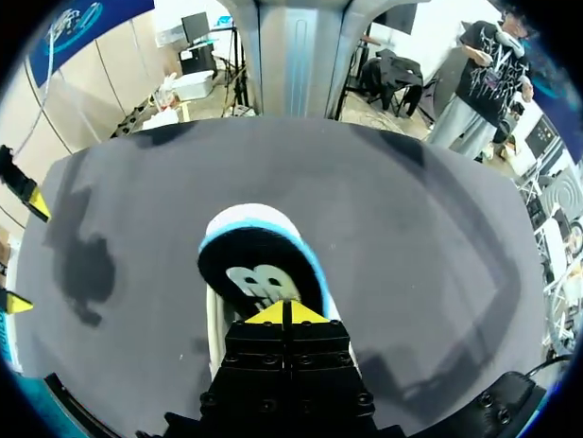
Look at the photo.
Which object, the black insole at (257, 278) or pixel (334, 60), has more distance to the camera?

pixel (334, 60)

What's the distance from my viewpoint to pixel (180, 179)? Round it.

0.24 meters

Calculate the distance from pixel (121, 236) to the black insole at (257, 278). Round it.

0.23 meters

